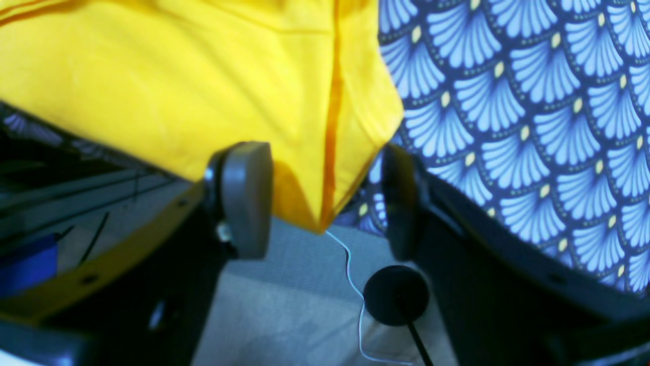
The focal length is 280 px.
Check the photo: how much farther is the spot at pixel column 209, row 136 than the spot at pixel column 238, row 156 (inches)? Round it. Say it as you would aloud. two inches
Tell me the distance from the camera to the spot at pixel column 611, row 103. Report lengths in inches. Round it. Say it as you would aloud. five inches
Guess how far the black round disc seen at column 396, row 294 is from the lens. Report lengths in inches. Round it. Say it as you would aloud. thirty-seven inches
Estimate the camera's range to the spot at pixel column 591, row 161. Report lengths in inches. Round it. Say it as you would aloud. five inches
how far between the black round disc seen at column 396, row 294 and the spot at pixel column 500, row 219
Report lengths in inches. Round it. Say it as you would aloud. thirty-six inches
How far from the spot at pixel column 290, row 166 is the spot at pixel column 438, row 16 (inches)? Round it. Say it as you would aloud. four inches
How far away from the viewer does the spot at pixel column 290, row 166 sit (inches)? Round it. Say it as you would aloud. five inches
